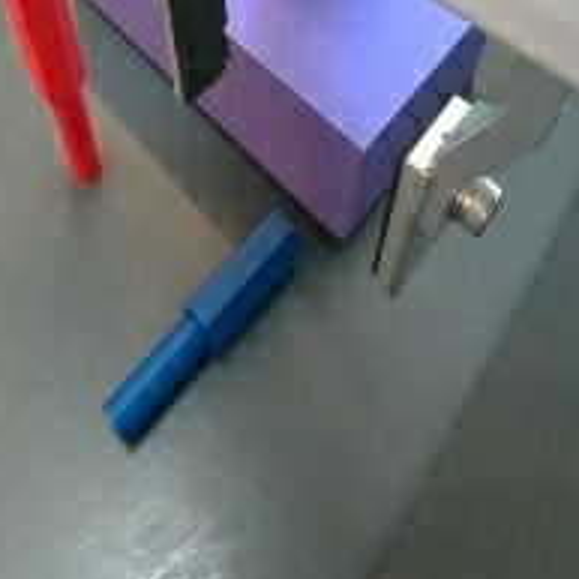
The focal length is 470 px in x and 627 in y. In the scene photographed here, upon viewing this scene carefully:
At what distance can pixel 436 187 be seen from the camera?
0.11 m

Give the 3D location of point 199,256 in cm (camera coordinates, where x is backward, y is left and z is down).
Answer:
(-22.7, 4.4, -1.2)

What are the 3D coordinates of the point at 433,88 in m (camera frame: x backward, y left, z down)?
(-0.222, -0.068, -0.072)

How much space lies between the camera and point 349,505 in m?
0.19

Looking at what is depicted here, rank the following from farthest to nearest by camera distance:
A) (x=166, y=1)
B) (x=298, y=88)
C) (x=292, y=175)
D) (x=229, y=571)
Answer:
(x=292, y=175) > (x=298, y=88) > (x=229, y=571) > (x=166, y=1)

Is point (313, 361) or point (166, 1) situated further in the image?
point (313, 361)

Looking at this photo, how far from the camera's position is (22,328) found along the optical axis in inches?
8.02

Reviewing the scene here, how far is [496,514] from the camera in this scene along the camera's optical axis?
0.535ft

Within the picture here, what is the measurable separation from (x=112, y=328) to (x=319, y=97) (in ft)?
0.39

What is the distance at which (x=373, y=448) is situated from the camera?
7.81 inches

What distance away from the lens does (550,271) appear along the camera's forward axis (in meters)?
0.23

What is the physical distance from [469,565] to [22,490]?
164 mm

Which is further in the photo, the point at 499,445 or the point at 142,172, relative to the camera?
the point at 142,172

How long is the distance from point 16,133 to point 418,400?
234 millimetres

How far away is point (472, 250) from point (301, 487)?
12.7cm

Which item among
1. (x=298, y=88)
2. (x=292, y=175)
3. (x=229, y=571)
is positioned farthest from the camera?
(x=292, y=175)

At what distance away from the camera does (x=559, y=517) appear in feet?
0.50

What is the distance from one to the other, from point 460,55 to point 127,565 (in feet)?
0.74

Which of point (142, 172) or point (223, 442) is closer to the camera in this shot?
point (223, 442)

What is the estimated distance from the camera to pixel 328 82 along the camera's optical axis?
0.20 m

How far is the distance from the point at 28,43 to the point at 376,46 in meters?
0.15

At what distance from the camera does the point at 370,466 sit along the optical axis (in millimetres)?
195

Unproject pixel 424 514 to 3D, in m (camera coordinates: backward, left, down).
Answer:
(-0.177, -0.049, 0.062)
